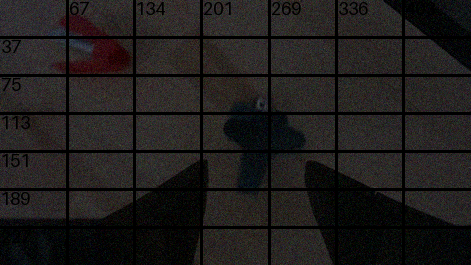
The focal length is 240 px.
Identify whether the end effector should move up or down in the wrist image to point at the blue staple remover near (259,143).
up
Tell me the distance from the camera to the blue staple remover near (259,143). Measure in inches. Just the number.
4.6
